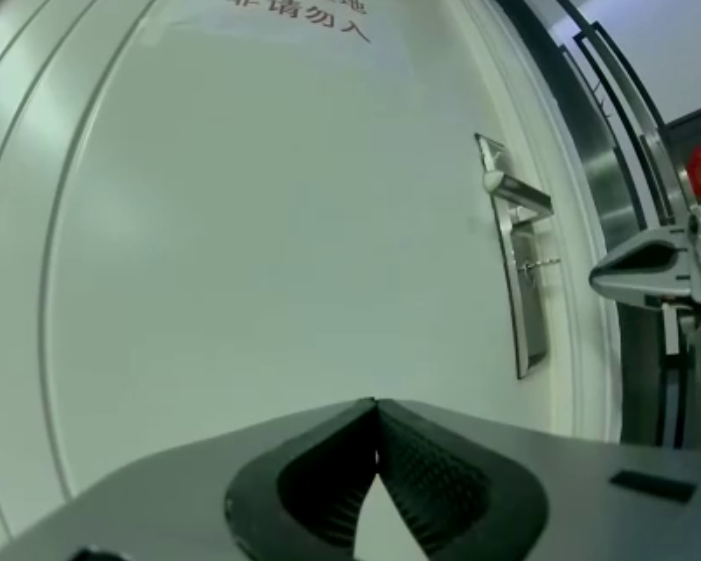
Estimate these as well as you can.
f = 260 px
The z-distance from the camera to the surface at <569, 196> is 328 millimeters.
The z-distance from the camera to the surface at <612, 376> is 298 millimeters.
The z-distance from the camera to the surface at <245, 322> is 176 millimeters.
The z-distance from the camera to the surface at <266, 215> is 192 millimeters.
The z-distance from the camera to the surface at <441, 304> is 242 millimeters.
